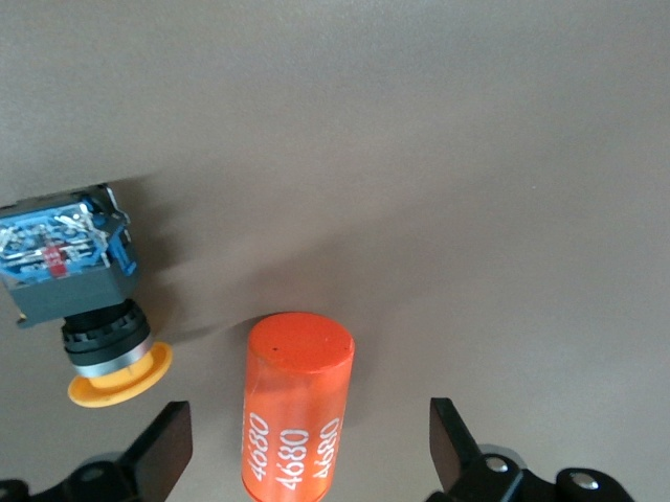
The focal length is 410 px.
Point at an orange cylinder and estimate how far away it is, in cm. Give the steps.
Location: (300, 352)
Edges: (244, 405), (343, 411)
Apparent size = √((343 − 244)² + (411 − 405)²) = 99 px
Real size ≈ 4.3 cm
Distance from the camera = focal length × real size ÷ apparent size = 410 × 4.3 ÷ 99 = 17.8 cm
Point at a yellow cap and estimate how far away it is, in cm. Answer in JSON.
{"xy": [110, 389], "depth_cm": 15.5}
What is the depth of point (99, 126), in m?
0.146
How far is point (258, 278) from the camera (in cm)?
18.4
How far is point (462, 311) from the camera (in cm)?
21.8
